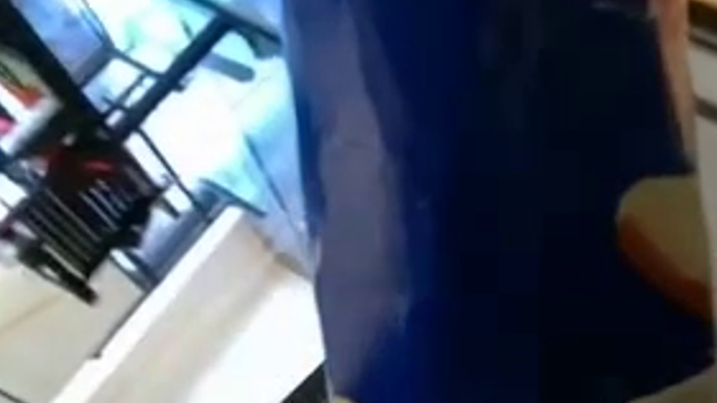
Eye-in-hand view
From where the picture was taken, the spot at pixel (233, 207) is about 17 ft away.
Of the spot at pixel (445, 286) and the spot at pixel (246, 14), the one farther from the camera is the spot at pixel (246, 14).
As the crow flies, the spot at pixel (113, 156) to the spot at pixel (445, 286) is 9 ft.
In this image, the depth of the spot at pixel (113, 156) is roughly 8 ft.
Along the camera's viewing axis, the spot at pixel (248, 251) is 17 ft out.
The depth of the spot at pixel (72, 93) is 8 ft.
